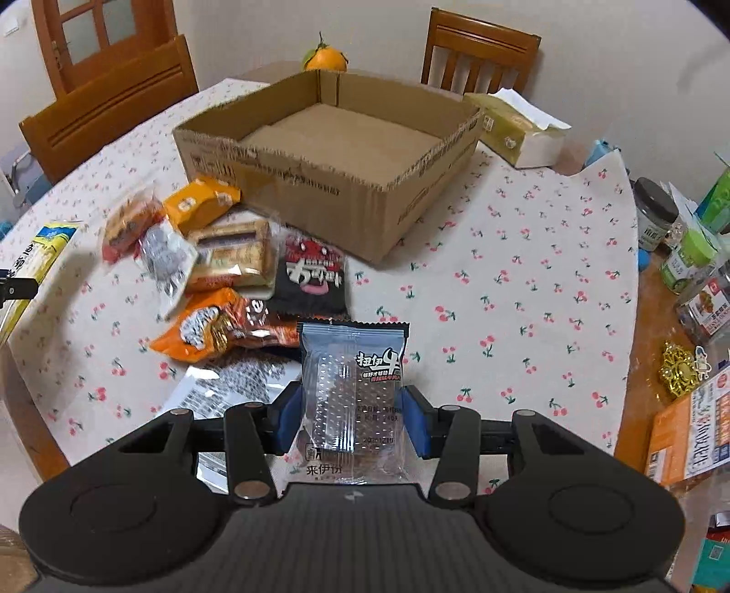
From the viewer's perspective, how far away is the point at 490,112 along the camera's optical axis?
375 millimetres

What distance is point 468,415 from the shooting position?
0.294 feet

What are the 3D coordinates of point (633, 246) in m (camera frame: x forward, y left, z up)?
(0.267, -0.300, 0.072)

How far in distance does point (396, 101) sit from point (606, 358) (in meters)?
0.390

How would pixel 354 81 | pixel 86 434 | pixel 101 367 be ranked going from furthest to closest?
pixel 354 81
pixel 101 367
pixel 86 434

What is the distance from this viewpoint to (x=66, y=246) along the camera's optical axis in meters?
0.294

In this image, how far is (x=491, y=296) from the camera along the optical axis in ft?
0.871

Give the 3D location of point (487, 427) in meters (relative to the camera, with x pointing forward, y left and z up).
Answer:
(0.088, -0.038, -0.033)

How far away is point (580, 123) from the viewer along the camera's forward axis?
86.8cm

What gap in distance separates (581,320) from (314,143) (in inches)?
13.61

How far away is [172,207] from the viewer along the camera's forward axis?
11.12 inches

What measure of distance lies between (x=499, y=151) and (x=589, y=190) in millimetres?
136

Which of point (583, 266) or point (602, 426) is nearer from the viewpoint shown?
point (602, 426)

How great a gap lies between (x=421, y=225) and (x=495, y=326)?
0.394 feet

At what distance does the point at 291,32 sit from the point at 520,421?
5.676ft

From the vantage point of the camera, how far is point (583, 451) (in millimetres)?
62

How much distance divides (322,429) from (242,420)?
0.049m

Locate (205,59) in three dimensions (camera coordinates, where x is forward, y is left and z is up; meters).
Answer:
(1.480, 0.889, 1.529)

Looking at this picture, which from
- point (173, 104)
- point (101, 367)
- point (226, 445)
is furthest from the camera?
point (173, 104)

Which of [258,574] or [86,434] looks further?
[86,434]

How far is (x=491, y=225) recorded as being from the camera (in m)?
0.314

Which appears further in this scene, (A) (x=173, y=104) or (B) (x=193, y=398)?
(A) (x=173, y=104)

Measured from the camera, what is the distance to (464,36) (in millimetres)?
812
